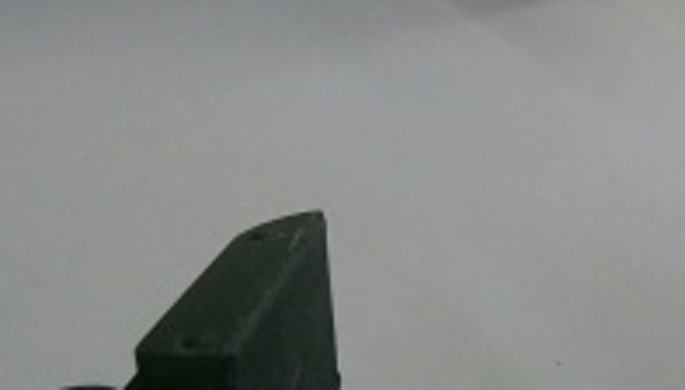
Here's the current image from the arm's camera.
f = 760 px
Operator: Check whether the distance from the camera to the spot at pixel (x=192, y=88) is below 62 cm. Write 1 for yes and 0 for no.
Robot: 1
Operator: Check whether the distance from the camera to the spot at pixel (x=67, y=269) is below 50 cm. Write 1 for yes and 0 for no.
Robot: 1
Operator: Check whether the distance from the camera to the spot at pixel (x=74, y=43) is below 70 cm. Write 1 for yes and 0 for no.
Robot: 1
